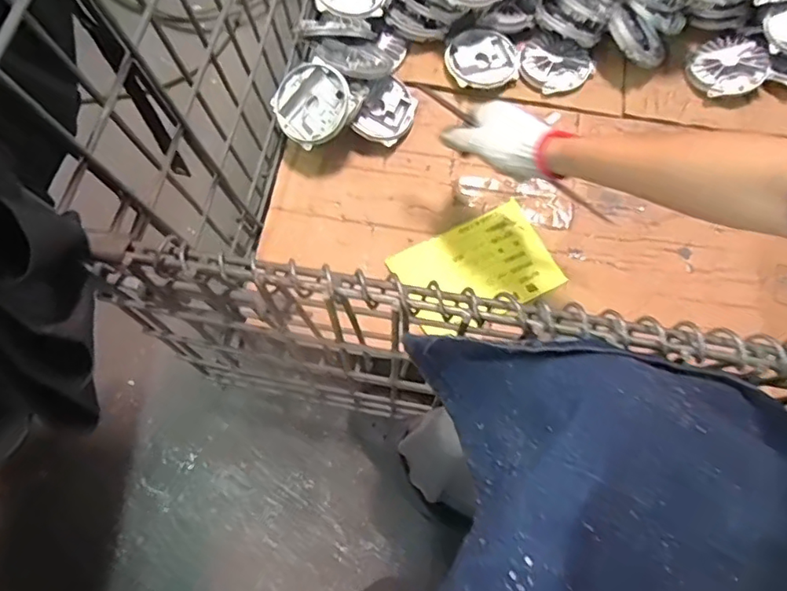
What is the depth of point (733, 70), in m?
0.780
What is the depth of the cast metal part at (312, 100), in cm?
76.3
